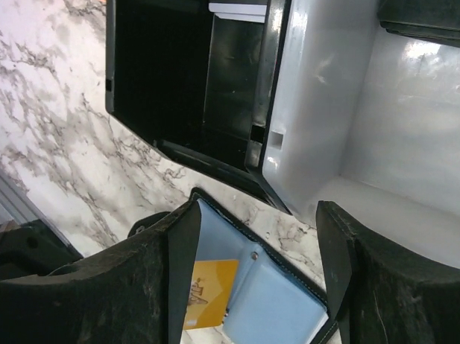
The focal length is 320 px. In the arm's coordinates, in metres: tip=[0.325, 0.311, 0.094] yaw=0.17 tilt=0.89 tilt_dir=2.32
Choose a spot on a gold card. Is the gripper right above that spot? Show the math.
Gold card: pixel (212, 272)
Spot straight below the gripper: (278, 199)
Gap right in the image ≈ -0.073 m
Gap up in the image ≈ -0.073 m
Image right, in the arm's axes = (cos(yaw), sin(yaw)) = (cos(0.17), sin(0.17)) = (0.986, 0.169)
Image up, in the arm's axes = (-sin(yaw), cos(yaw)) = (-0.169, 0.986)
Move = gap right * image right + gap up * image up = -0.073 * (0.986, 0.169) + (-0.073) * (-0.169, 0.986) = (-0.060, -0.084) m
New position = tip + move = (0.325, 0.311) + (-0.060, -0.084) = (0.265, 0.227) m
Length of the move = sqrt((-0.060)^2 + (-0.084)^2) = 0.103 m
Lined up (within 0.02 m)? 0.103 >= 0.02, so no
